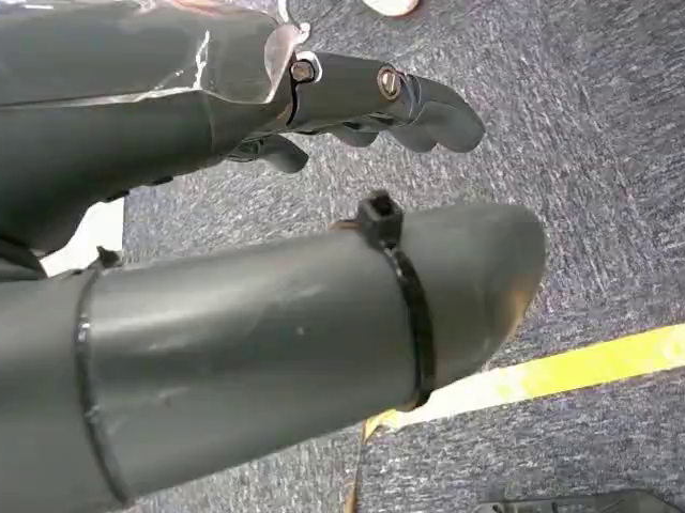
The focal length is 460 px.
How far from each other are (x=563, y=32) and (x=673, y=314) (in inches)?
12.89

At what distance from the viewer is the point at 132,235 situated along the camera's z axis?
2.919 ft

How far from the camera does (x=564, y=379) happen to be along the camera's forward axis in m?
0.435

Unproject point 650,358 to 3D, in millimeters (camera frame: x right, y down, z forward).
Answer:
(278, 93, 399)

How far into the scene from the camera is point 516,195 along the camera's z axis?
0.499m

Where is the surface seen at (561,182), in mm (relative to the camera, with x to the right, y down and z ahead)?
(232, -79, 475)

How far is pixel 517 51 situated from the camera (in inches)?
20.86

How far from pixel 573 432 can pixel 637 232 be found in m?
0.201

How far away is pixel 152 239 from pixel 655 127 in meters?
0.779

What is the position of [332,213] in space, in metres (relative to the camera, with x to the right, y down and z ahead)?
(-0.013, -0.060, 0.637)

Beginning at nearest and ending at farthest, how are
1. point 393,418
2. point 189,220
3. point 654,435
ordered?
point 654,435 → point 393,418 → point 189,220

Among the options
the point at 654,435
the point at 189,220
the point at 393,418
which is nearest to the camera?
the point at 654,435

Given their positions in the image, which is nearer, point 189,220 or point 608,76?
point 608,76

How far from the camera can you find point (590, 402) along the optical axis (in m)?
0.419

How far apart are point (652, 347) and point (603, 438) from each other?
0.311ft

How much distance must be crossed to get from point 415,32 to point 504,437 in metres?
0.517

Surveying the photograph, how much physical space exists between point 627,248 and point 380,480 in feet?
1.180

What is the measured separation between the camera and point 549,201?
0.477 m

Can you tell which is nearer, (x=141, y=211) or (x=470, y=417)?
(x=470, y=417)

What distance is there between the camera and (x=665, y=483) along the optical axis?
378 mm

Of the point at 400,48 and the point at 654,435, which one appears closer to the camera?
the point at 654,435

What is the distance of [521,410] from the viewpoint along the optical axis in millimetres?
451

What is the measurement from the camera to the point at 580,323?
43.7cm
